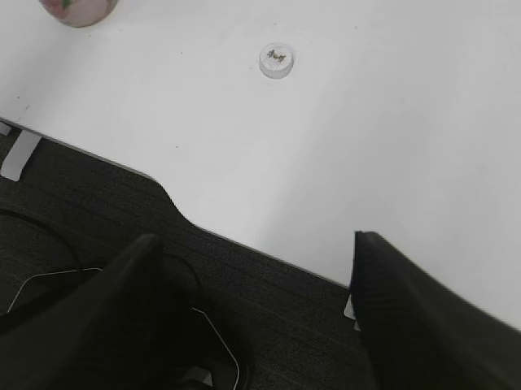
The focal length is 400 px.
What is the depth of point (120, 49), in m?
0.383
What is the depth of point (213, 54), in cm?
37.6
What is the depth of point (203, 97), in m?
0.363
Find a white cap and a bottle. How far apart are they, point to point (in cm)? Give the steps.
White cap: pixel (278, 58), depth ≈ 36.3 cm
Bottle: pixel (73, 12), depth ≈ 37.9 cm
Gap in the image plane ≈ 19.7 cm
Depth gap = 37.9 − 36.3 = 1.6 cm
Total distance = √(gap in the image plane² + depth gap²) = √(19.7² + 1.6²) = 19.8 cm
